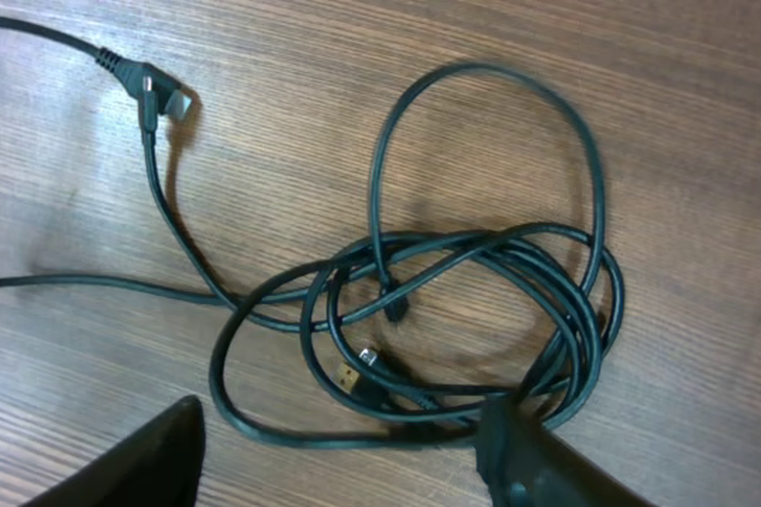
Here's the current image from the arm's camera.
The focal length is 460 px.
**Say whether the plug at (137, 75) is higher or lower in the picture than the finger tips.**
In the picture, the plug at (137, 75) appears higher than the finger tips.

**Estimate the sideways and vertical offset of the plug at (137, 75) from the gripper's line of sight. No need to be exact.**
The offset is 5 inches left and 2 inches up.

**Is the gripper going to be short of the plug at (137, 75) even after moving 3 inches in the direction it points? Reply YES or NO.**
YES

